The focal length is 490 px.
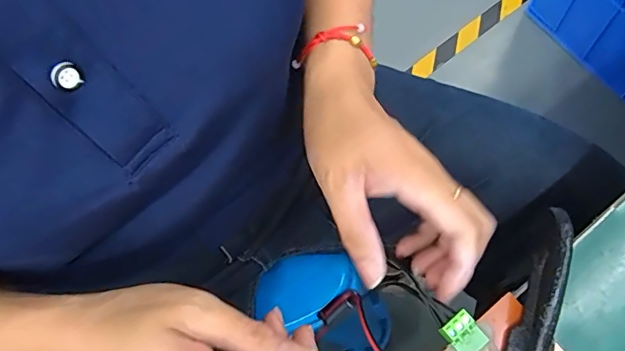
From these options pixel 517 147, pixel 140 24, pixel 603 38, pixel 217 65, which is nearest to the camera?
pixel 140 24

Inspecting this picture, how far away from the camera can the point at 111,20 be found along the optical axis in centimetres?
20.8

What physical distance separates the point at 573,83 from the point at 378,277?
3.568 ft

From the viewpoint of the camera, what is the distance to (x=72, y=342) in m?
0.261

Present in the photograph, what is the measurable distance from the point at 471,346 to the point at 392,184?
0.098m

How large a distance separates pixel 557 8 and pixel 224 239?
3.390 feet

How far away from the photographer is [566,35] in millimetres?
1112

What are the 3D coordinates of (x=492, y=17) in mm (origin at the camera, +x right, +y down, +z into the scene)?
(462, -400, 1234)

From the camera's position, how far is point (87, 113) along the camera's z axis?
218 mm

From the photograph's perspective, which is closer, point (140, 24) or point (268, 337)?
point (140, 24)

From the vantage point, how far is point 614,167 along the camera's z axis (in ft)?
1.541

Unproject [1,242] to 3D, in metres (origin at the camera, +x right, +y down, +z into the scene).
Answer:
(-0.133, 0.030, 0.225)

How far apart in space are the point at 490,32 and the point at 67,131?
126.5 centimetres

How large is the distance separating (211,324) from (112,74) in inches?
4.93

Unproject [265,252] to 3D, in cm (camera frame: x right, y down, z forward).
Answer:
(-4.3, 7.4, 46.8)

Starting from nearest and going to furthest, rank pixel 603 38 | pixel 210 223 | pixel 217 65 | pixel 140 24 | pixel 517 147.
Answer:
pixel 140 24 < pixel 217 65 < pixel 210 223 < pixel 517 147 < pixel 603 38

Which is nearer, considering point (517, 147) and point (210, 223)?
point (210, 223)

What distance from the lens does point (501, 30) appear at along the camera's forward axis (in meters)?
1.259

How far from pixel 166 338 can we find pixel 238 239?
17.2 centimetres

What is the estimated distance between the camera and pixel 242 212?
0.386m

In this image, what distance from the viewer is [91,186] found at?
0.758 feet

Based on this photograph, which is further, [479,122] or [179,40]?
[479,122]

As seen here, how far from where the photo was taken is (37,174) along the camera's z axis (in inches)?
8.49
